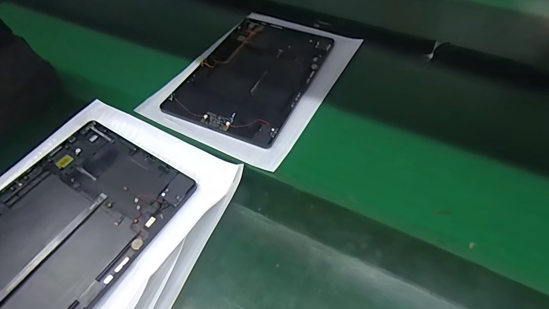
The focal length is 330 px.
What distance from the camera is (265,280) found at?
0.946 feet

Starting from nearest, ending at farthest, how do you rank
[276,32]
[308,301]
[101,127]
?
[308,301]
[101,127]
[276,32]

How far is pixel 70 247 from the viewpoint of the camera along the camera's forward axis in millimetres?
288

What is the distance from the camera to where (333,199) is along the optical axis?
335mm

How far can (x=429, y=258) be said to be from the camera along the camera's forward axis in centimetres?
28.9

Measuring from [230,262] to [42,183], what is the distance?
0.666ft

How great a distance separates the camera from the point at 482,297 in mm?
269

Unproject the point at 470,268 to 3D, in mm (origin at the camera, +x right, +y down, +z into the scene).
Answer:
(167, 97, 281)

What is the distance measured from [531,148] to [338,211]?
75.9cm

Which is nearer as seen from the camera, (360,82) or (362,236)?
(362,236)

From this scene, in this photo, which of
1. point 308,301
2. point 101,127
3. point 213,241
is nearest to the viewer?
point 308,301

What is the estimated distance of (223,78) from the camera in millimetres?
446

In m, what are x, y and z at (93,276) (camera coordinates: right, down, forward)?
(-0.149, 0.100, 0.271)

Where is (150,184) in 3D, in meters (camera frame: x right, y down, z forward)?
(-0.121, 0.029, 0.321)

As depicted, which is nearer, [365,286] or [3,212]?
[365,286]

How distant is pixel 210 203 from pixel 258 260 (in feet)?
0.225

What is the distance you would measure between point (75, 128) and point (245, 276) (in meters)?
0.246

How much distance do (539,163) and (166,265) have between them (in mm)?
914

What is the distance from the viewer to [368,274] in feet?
0.939

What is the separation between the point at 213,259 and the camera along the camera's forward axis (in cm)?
29.8

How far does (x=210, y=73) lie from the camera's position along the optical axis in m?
0.454

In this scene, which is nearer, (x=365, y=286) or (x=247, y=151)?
(x=365, y=286)

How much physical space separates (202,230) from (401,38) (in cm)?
41.3
